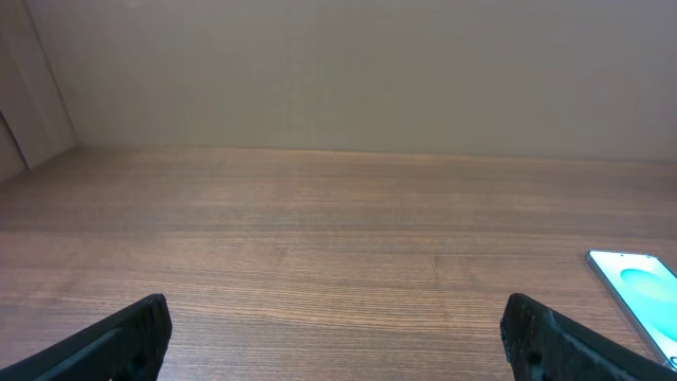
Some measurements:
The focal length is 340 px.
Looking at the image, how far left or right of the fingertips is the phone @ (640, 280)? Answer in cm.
29.9 cm to the right.
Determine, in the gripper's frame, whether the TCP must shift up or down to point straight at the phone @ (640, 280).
Down.
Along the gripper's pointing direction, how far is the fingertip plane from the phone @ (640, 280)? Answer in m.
0.193 m.
